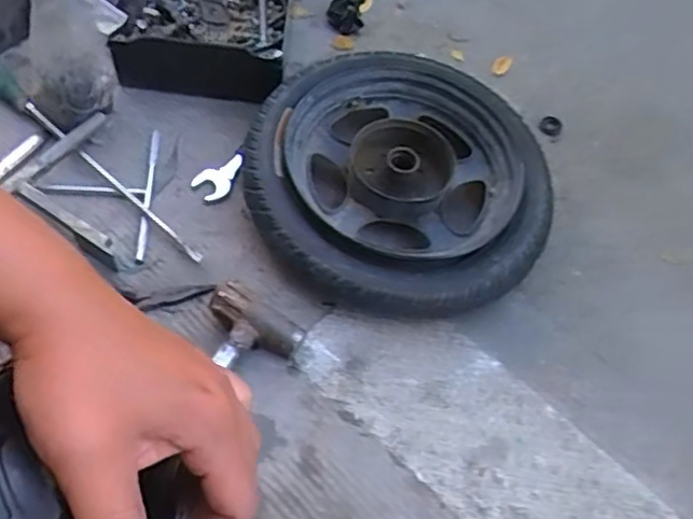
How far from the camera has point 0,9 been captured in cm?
82.7

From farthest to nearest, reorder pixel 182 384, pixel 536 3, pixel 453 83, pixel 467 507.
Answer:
pixel 536 3 > pixel 453 83 > pixel 467 507 > pixel 182 384

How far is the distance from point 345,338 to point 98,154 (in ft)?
1.159

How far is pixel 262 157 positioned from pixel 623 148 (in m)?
0.466

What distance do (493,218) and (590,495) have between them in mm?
290

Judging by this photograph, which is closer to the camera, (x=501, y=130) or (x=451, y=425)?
(x=451, y=425)

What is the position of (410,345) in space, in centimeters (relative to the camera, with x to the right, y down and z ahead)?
(6.6, 8.9, 69.4)

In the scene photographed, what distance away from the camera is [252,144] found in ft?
2.362

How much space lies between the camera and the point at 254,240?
72.0 cm

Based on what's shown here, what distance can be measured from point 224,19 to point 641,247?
60.2 cm

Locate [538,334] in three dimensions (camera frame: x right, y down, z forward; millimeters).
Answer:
(206, 80, 720)

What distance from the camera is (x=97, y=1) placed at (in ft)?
2.216

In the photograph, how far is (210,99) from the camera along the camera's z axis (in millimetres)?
818

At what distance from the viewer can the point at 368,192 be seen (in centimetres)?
72.6

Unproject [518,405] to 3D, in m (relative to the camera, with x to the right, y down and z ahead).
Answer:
(0.173, 0.147, 0.675)

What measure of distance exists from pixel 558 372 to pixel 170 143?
1.636 feet

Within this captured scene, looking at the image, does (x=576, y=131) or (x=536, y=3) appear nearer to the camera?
(x=576, y=131)

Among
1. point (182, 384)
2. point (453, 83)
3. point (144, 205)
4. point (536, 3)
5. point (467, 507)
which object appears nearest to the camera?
point (182, 384)

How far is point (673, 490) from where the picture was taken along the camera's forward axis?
64.6 cm

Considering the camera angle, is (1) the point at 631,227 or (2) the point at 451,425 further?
(1) the point at 631,227

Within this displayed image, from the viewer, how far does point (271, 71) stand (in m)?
0.753

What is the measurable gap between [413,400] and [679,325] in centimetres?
30.9

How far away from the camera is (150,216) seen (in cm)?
71.6
